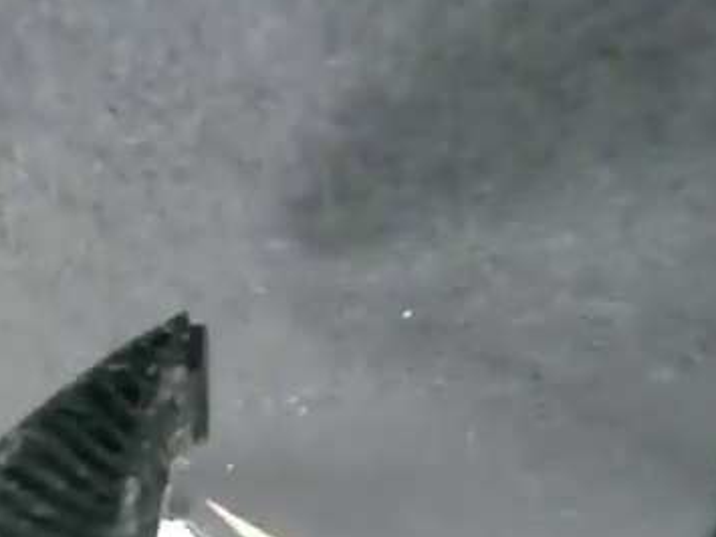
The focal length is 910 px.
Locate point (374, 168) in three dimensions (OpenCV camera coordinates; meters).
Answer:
(0.002, -0.012, 0.111)

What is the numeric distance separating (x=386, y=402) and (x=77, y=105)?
0.076m

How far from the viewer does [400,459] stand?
17.7 cm

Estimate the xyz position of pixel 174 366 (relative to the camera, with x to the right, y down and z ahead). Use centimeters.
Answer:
(-2.4, 1.3, 11.9)

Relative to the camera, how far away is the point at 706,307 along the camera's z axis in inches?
4.69

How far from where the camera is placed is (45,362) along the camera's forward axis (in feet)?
0.589

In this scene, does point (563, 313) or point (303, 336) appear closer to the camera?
point (563, 313)

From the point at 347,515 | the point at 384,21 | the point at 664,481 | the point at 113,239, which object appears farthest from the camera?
the point at 347,515

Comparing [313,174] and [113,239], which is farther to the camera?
[113,239]

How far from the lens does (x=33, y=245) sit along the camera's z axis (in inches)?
5.64

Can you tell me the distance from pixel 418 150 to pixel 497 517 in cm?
10.5

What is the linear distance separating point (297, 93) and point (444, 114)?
0.055 feet

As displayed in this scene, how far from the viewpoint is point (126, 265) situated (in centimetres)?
14.2

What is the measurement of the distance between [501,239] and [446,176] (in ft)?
0.042

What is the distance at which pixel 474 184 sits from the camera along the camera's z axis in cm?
10.9

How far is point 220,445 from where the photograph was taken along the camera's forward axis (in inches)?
7.63

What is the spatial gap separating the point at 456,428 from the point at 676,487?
37mm

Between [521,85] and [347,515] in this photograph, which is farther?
[347,515]

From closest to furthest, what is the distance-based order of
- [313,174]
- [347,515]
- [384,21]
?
[384,21] → [313,174] → [347,515]

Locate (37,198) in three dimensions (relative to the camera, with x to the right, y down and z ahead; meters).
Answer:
(-0.048, -0.010, 0.132)

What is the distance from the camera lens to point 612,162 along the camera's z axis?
0.335 feet

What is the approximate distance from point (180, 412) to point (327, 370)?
0.039 meters

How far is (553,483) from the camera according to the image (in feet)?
0.557
